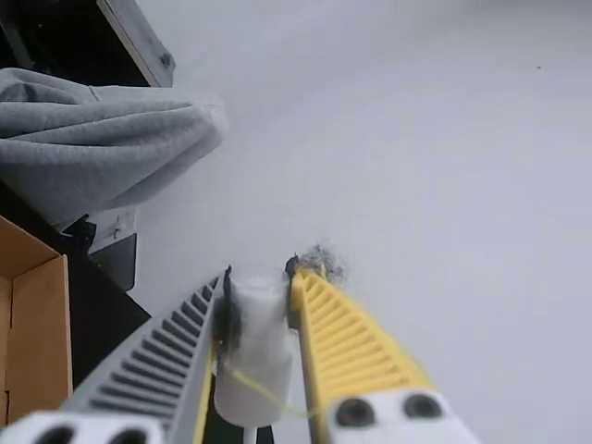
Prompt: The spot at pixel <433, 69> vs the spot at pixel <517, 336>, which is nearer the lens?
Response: spot at pixel <517, 336>

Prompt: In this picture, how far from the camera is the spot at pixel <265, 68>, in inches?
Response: 59.1

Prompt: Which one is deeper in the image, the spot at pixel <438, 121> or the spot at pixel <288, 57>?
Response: spot at pixel <288, 57>

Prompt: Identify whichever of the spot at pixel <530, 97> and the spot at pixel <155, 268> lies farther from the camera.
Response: spot at pixel <155, 268>

